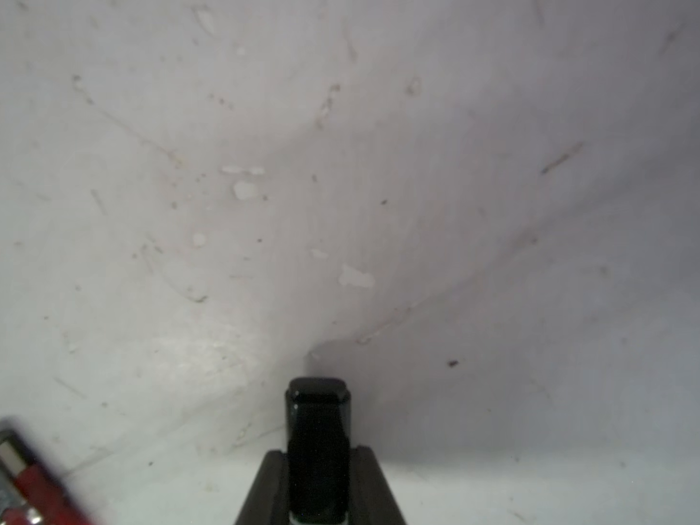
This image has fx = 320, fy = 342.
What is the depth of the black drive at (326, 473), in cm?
8.5
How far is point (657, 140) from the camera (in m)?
0.072
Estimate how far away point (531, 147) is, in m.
0.075
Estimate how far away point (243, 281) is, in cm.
9.0
